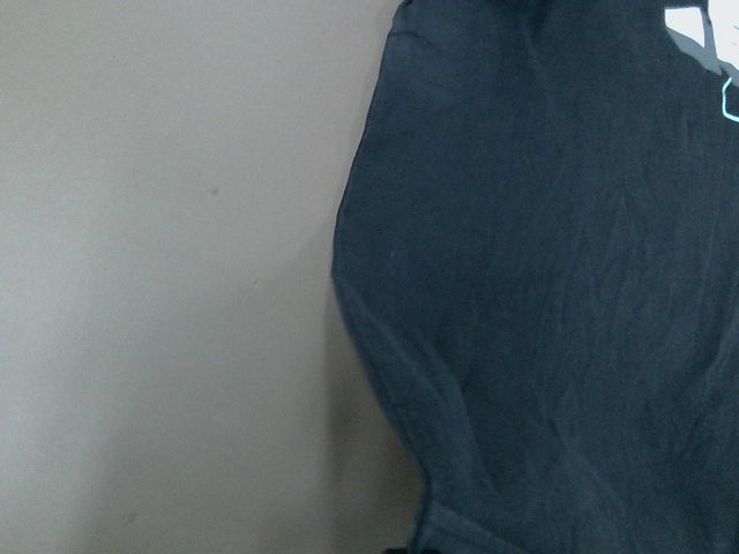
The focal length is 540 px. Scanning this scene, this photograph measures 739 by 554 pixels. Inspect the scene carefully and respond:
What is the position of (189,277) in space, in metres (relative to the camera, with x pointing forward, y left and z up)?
(0.261, 0.087, 0.001)

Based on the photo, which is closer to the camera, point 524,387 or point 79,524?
point 79,524

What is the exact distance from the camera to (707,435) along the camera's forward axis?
11.93 inches

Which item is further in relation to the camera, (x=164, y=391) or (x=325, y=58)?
(x=325, y=58)

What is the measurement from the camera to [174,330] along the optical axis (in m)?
0.255

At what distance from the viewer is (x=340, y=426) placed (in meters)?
0.268

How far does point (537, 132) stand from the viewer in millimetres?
323

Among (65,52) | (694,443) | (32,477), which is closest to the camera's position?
(32,477)

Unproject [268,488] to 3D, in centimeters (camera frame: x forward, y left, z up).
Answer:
(25.5, 4.8, -9.9)

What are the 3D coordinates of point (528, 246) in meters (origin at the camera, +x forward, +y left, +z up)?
(0.300, -0.088, 0.019)

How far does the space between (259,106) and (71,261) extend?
0.400 feet

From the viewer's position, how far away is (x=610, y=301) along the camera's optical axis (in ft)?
1.022

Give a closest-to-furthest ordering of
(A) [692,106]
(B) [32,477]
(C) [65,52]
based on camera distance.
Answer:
(B) [32,477], (C) [65,52], (A) [692,106]

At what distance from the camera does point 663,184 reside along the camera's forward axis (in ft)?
1.132

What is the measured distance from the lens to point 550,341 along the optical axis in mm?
290

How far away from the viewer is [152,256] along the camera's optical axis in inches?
10.15

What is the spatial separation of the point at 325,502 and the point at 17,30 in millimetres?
273

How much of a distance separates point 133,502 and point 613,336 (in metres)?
0.263

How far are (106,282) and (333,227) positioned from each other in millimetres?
112

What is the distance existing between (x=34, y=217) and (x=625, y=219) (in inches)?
12.65

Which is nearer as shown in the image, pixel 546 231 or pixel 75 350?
pixel 75 350

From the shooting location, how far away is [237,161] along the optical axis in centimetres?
27.9

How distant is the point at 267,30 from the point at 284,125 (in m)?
0.056
